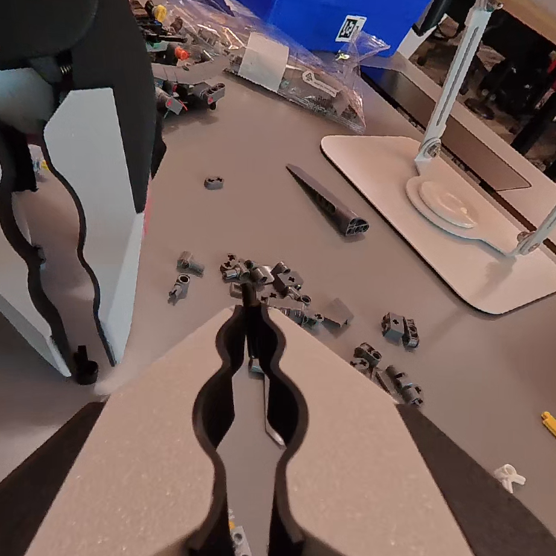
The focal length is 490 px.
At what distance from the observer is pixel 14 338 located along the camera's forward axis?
0.679 ft

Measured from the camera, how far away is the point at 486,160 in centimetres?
63.0

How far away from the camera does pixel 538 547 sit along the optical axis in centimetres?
6.5

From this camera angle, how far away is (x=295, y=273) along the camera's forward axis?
0.309m

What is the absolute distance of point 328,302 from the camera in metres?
0.314
